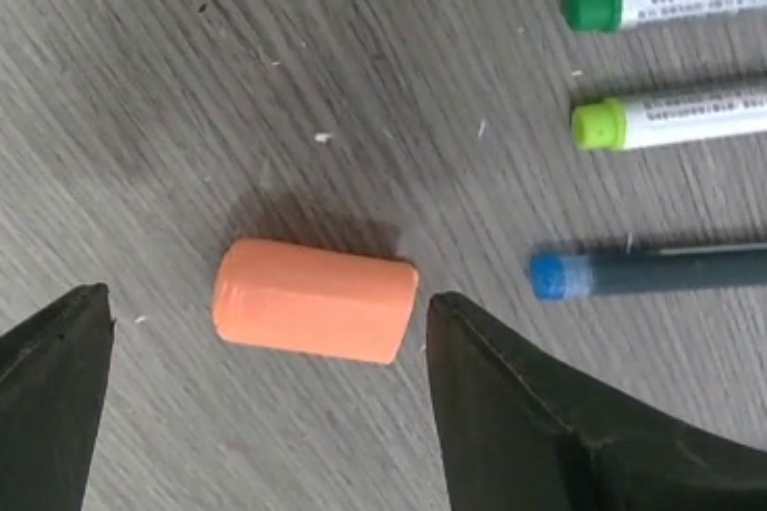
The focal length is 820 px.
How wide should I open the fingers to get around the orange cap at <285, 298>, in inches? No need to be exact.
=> Looks like 1 in.
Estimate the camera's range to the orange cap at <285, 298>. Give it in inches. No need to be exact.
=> Estimated at 7 in.
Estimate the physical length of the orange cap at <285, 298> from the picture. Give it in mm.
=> About 40 mm.
